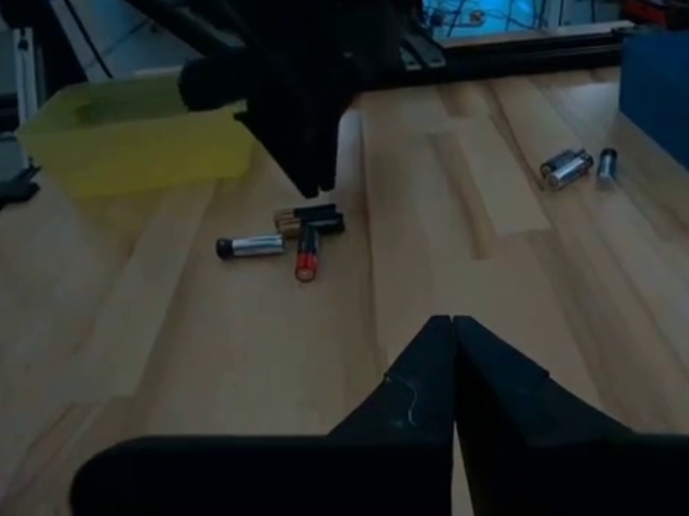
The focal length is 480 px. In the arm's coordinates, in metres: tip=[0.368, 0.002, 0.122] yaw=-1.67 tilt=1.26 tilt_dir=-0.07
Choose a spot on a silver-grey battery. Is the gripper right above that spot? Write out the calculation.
Silver-grey battery: pixel (268, 244)
Spot straight below the gripper: below the picture
Offset right in the picture ≈ -0.119 m
Offset up in the picture ≈ 0.199 m
Picture right, in the arm's axes = (cos(yaw), sin(yaw)) = (cos(-1.67), sin(-1.67)) = (-0.099, -0.995)
Picture up, in the arm's axes = (-sin(yaw), cos(yaw)) = (0.995, -0.099)
Move = offset right * picture right + offset up * picture up = -0.119 * (-0.099, -0.995) + 0.199 * (0.995, -0.099) = (0.210, 0.099) m
Target = tip + move = (0.368, 0.002) + (0.210, 0.099) = (0.578, 0.101) m
Length of the move = sqrt(0.210^2 + 0.099^2) = 0.232 m
Lined up (within 0.02 m)? 0.232 >= 0.02, so no
